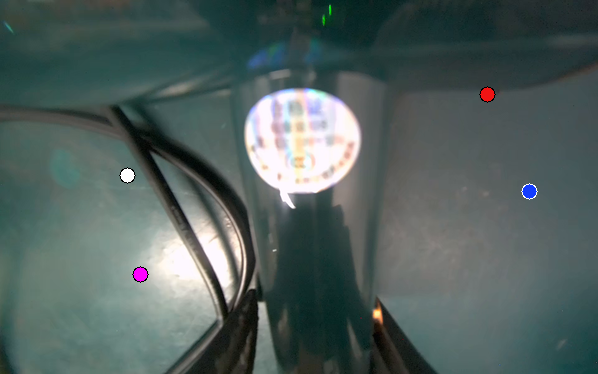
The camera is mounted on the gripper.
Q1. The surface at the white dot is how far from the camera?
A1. roughly 0.088 m

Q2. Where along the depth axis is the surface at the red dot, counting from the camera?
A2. roughly 0.081 m

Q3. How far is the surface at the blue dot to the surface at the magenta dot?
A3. roughly 0.181 m

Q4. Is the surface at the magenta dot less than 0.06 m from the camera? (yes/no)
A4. no

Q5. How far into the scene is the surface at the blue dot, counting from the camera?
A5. roughly 0.092 m

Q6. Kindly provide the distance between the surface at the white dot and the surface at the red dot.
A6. roughly 0.148 m

